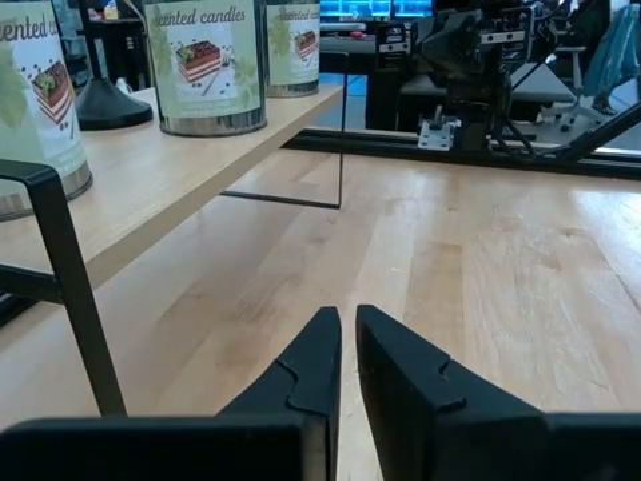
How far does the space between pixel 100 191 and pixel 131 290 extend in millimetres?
198

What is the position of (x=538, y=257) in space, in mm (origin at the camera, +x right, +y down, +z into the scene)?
(217, 17, 438)

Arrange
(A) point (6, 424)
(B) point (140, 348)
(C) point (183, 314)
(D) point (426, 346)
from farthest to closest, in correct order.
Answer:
(C) point (183, 314), (B) point (140, 348), (A) point (6, 424), (D) point (426, 346)

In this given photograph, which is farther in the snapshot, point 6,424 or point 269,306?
point 269,306

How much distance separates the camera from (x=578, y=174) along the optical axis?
66.2 centimetres

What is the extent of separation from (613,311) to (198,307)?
0.34 meters

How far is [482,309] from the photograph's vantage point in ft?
1.17

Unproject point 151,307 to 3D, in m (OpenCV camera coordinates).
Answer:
(-0.140, 0.056, 0.350)

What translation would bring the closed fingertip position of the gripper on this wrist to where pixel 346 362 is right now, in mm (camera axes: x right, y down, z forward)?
(12, 64, 190)

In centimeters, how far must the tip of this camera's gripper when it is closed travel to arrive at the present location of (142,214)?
10.9

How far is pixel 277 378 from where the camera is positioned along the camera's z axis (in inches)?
2.67

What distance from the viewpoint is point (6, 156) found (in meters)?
0.16

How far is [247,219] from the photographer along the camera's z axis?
1.655 feet

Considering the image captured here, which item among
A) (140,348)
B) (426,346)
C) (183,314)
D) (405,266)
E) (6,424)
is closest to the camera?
(426,346)

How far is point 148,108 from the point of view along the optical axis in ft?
1.05

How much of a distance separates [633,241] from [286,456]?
551 mm

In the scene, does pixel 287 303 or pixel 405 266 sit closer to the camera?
pixel 287 303

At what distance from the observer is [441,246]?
17.89 inches

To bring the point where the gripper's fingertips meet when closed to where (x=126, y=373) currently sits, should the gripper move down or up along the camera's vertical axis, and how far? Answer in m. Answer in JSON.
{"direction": "down", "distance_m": 0.070}

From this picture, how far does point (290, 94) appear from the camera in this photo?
405mm

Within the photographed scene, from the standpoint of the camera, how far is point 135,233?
16.6 centimetres

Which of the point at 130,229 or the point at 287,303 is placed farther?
the point at 287,303

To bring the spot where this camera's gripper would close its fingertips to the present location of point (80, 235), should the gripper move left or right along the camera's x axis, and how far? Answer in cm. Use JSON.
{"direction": "left", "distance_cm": 9.6}

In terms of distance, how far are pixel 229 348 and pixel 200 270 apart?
114 millimetres

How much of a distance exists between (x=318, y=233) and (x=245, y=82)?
0.23 metres

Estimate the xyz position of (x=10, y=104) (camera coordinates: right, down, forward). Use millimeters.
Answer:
(-114, -50, 153)

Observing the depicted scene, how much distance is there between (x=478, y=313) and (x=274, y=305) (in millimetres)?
166
